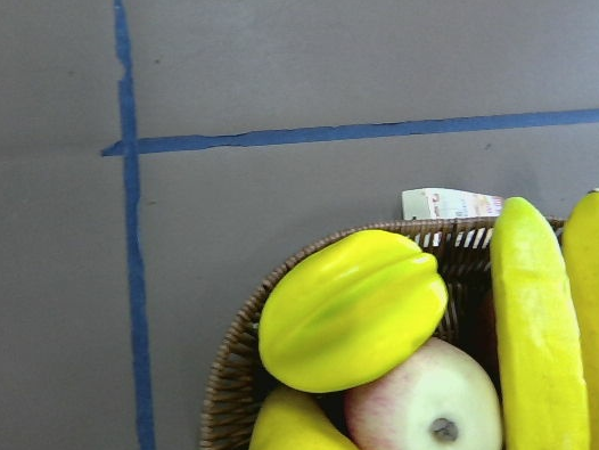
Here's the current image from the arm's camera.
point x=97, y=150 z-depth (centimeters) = 32.7
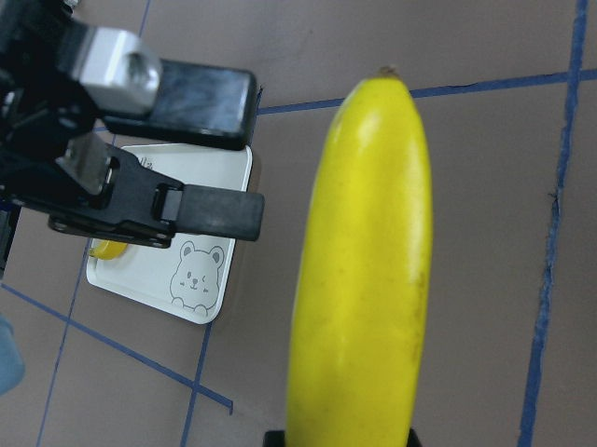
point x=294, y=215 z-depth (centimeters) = 54.6
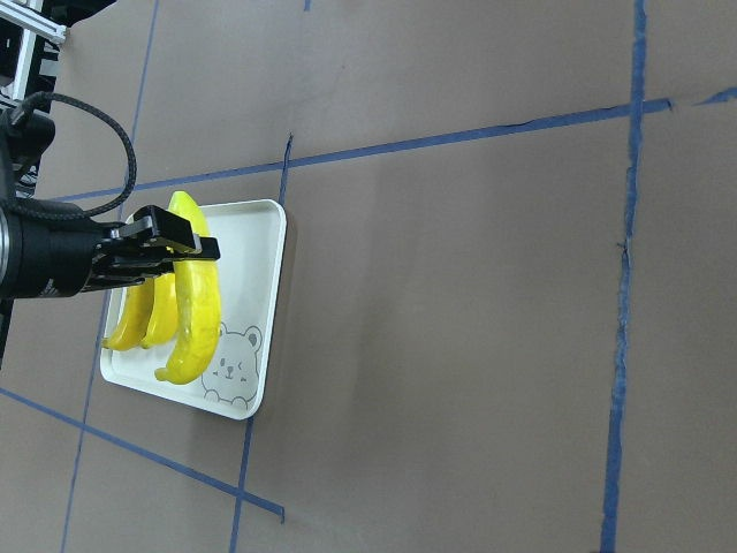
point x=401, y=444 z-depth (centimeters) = 49.9
